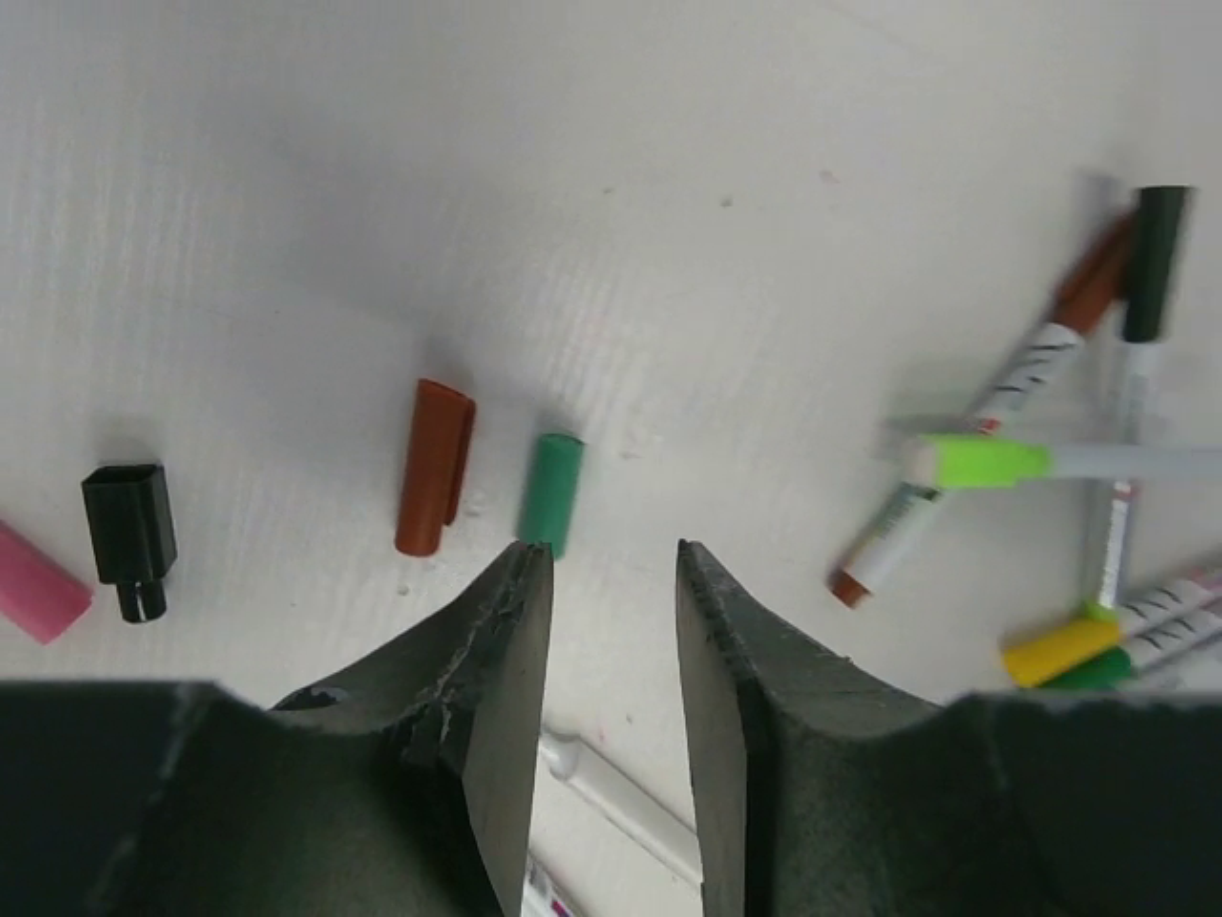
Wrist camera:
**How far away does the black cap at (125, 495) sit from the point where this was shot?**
15 cm.

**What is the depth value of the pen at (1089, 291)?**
21 cm.

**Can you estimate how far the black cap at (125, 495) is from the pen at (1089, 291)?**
25 cm.

